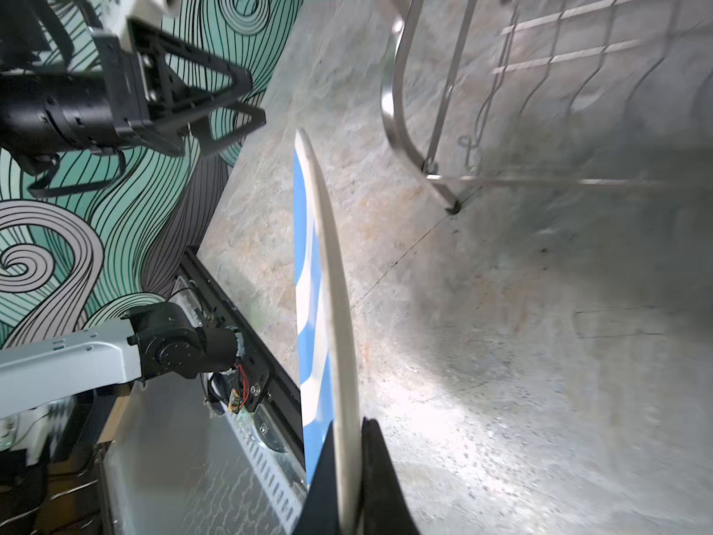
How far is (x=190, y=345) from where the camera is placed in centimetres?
38.9

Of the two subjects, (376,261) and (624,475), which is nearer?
(624,475)

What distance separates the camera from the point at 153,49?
0.202 meters

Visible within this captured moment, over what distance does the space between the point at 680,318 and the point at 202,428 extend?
0.604m

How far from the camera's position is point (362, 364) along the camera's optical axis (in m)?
0.346

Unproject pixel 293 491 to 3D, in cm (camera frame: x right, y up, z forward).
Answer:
(-1.3, -4.5, 6.5)

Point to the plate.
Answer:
[319, 278]

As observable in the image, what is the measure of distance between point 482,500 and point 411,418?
0.264 ft

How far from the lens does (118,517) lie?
2.049 feet

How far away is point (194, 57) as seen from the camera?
213 millimetres

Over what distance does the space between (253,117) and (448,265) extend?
0.250 meters

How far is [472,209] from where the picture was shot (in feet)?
1.004

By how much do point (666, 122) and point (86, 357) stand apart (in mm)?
572

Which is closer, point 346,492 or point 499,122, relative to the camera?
point 346,492

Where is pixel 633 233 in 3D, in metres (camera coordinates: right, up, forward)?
(0.209, 0.024, 0.228)

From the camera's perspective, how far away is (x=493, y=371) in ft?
0.877

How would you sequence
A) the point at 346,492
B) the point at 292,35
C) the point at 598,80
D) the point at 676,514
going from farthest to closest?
the point at 292,35 > the point at 598,80 > the point at 676,514 > the point at 346,492

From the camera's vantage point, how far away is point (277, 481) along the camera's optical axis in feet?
1.255
